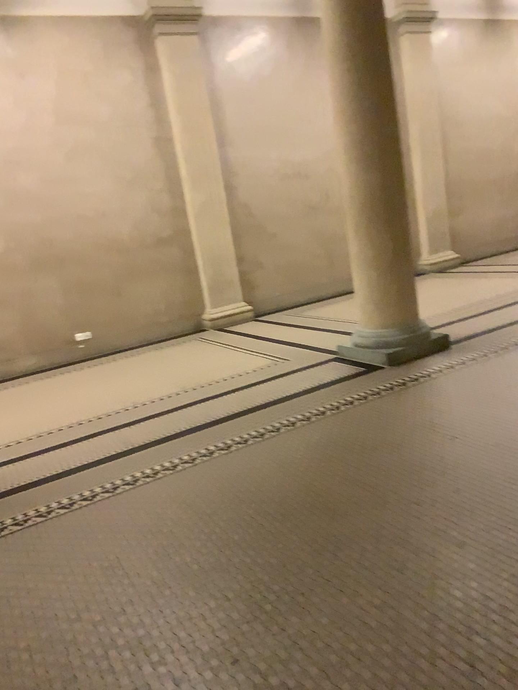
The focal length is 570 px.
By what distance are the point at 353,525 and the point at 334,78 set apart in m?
3.66

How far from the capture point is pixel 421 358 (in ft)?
15.8

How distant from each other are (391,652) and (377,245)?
3629 millimetres

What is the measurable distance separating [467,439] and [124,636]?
2.07 metres

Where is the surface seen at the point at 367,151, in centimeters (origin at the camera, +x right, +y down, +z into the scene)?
(90, -154, 473)

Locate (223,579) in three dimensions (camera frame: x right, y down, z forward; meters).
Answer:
(-0.14, 0.97, 2.31)

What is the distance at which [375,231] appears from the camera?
488 cm

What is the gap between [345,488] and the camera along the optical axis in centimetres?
288

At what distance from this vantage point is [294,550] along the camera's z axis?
7.98ft

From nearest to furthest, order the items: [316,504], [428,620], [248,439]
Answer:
[428,620], [316,504], [248,439]

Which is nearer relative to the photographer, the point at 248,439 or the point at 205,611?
the point at 205,611

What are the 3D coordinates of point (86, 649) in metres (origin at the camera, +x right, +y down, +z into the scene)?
(-0.61, 1.11, 2.04)

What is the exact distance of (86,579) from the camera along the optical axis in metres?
2.46

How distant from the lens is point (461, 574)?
210 cm

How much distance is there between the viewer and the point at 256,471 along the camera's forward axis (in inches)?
127

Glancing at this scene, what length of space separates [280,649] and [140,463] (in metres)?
1.92

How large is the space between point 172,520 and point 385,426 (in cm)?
146

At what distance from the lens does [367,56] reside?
15.1ft

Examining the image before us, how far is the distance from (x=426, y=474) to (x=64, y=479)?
2.16m

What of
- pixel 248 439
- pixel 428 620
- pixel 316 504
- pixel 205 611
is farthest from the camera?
pixel 248 439

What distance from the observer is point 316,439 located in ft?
11.7
